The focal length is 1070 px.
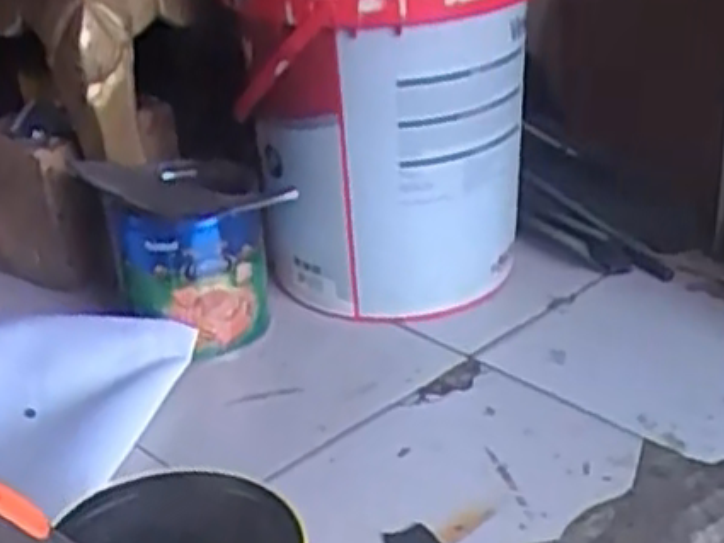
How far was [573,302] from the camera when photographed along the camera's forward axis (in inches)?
42.82

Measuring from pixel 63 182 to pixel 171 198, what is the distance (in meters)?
0.167

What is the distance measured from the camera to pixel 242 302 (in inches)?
40.55

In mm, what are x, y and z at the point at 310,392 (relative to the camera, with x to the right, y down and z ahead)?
(-46, 109, 963)

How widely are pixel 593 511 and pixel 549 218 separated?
0.457 m

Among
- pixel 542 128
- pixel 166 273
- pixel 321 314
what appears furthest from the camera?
pixel 542 128

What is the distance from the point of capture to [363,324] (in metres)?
1.076

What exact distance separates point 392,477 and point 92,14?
51.0cm

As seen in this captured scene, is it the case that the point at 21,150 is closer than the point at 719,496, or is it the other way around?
the point at 719,496

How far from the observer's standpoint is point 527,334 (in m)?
1.050

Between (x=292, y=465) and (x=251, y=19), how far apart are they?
407 millimetres

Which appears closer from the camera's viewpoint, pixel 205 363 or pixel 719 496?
pixel 719 496

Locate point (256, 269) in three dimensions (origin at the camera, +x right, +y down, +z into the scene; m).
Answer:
(-0.105, -0.002, 1.067)

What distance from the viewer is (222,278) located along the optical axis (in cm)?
101.0

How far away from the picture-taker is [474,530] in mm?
793

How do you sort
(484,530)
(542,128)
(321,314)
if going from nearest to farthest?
(484,530) < (321,314) < (542,128)

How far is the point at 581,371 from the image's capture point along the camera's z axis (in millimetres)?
998

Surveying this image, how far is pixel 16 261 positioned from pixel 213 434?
38.6 centimetres

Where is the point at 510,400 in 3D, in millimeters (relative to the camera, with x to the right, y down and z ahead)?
(133, 116, 956)

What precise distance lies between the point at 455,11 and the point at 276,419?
1.308 feet

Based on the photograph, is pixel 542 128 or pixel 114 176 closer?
pixel 114 176

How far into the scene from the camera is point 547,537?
31.68 inches

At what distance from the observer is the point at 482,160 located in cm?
101.8
